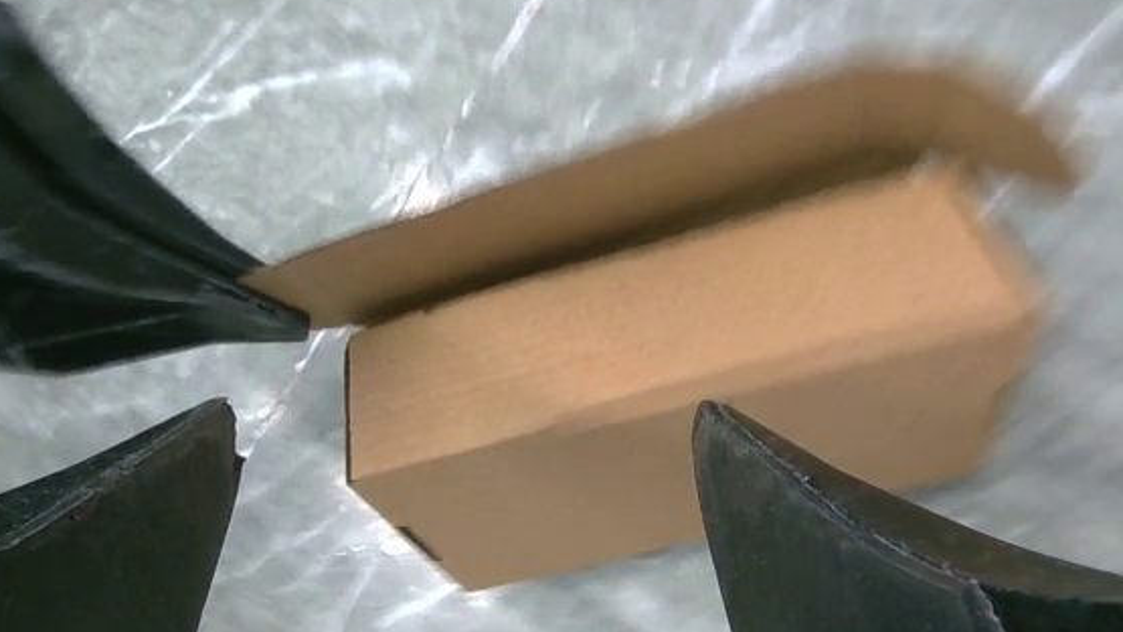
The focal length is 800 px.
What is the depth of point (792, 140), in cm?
19.8
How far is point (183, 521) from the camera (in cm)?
12.2
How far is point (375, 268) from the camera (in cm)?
22.5
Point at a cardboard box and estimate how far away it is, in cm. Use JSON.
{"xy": [784, 256], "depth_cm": 20.6}
